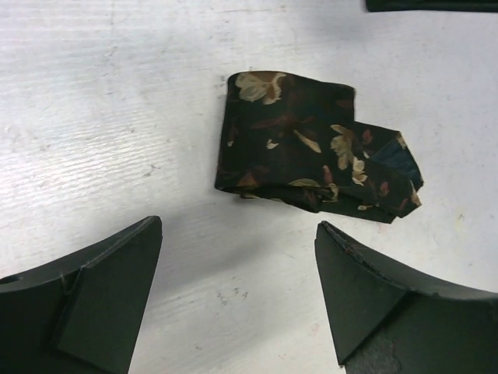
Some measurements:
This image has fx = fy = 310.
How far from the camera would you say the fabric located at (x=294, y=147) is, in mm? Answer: 174 millimeters
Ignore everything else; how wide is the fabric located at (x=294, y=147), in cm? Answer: 7.7 centimeters
